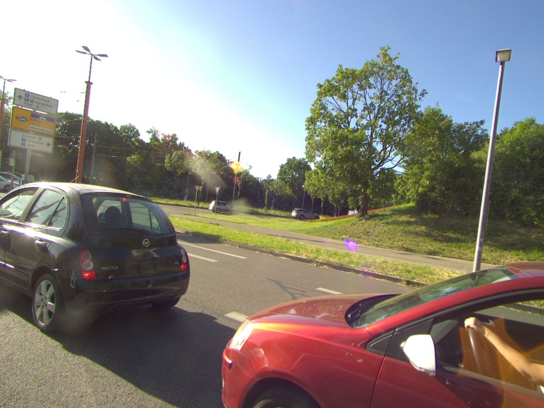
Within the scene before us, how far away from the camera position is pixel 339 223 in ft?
81.5

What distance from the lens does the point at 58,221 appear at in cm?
421

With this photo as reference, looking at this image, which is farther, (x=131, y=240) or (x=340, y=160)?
(x=340, y=160)

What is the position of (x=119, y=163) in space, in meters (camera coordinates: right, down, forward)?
(-29.04, -7.38, 64.90)

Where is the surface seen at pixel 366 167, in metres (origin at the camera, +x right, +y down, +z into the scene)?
(5.55, -2.07, 19.53)

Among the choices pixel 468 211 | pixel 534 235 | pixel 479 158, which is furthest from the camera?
pixel 479 158

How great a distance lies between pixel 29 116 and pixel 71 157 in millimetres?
48482

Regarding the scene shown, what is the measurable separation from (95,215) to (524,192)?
20.7m

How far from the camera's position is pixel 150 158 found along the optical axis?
73.7 m

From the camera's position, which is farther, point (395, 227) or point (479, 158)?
point (479, 158)

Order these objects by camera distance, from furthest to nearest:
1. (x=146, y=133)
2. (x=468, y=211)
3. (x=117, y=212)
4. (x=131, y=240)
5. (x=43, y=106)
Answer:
(x=146, y=133) → (x=43, y=106) → (x=468, y=211) → (x=117, y=212) → (x=131, y=240)

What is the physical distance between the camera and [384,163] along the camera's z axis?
82.4 feet

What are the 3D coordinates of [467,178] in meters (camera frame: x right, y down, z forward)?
(11.68, -1.44, 19.81)

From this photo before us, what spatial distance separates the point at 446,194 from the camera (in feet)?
67.8

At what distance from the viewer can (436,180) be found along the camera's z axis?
22336mm

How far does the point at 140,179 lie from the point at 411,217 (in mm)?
63287

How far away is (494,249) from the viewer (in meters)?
15.4

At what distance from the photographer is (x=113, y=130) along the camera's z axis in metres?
72.9

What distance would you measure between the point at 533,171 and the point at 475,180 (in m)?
2.79

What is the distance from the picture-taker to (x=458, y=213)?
788 inches

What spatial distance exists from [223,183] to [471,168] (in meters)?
62.0

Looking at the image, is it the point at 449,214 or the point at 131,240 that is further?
the point at 449,214

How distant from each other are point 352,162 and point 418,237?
19.4 feet
